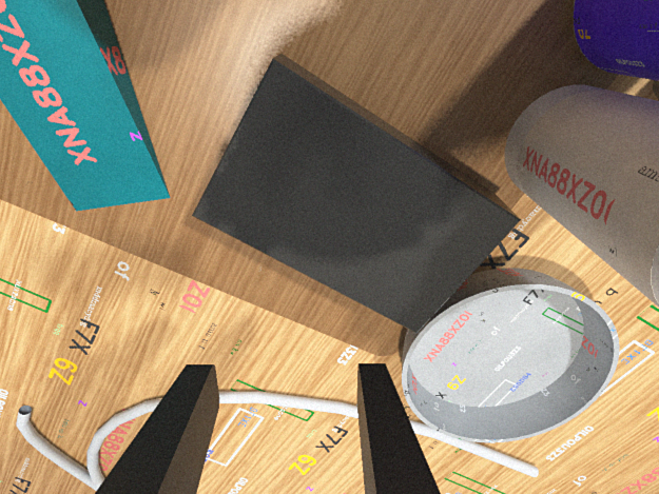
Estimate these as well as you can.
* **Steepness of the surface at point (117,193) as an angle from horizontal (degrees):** 14
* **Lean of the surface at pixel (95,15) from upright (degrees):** 0
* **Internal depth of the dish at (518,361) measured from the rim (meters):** 0.020
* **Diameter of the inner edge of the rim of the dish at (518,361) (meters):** 0.103
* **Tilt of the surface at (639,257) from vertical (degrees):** 0
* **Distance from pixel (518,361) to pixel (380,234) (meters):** 0.131
